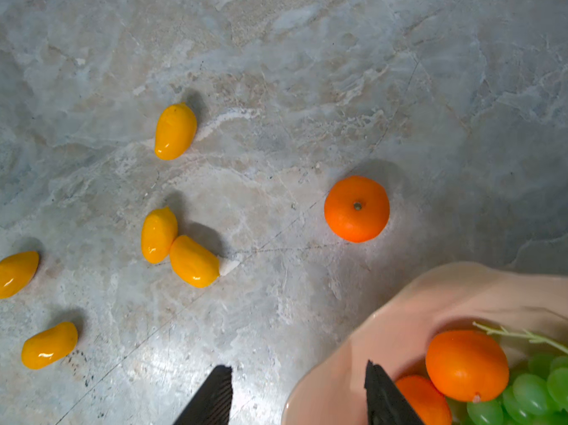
Q: Give the two-axis move, ignoring depth, that centers the gripper on the peach-pink fruit bowl at x=335, y=402.
A: 26 mm to the right, then 79 mm down
Q: What's the remaining forward stroke to the peach-pink fruit bowl at x=335, y=402?
A: 44 mm
